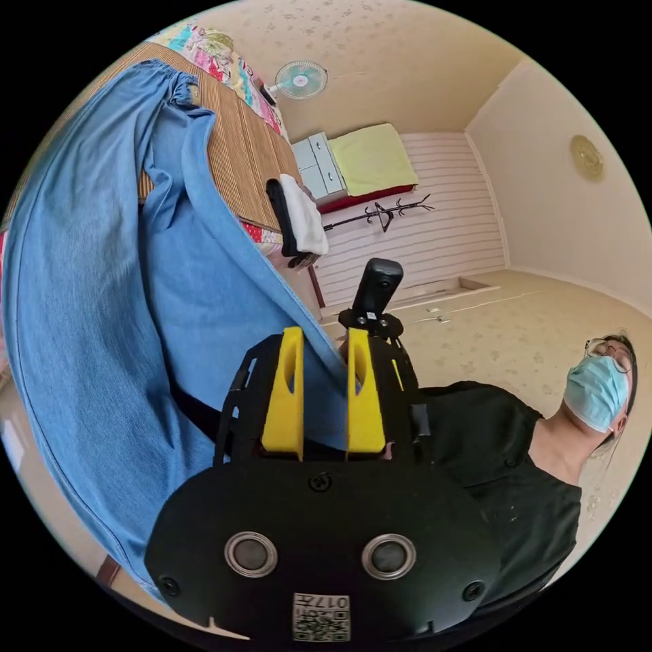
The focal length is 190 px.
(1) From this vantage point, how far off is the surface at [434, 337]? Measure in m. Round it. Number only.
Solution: 1.1
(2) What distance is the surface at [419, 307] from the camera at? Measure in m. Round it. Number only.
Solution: 1.7
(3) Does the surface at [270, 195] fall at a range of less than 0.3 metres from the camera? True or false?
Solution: False.
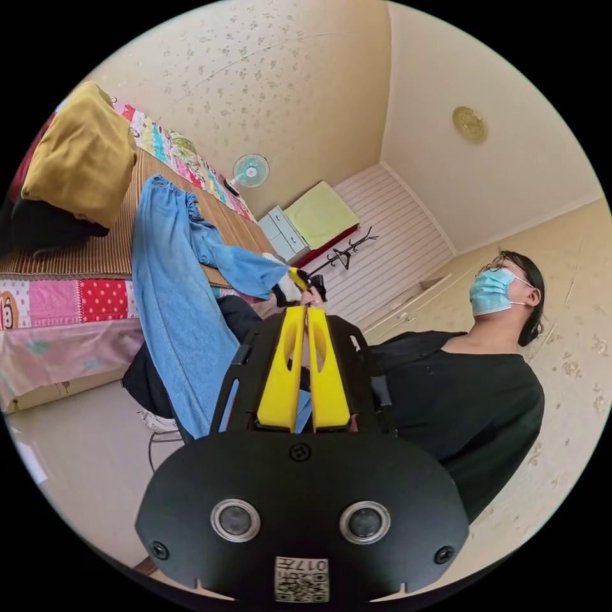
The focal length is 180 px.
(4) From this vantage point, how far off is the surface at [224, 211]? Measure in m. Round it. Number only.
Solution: 1.1
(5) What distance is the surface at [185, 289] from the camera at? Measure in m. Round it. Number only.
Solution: 0.4
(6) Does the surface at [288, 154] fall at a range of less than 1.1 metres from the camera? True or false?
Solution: False.
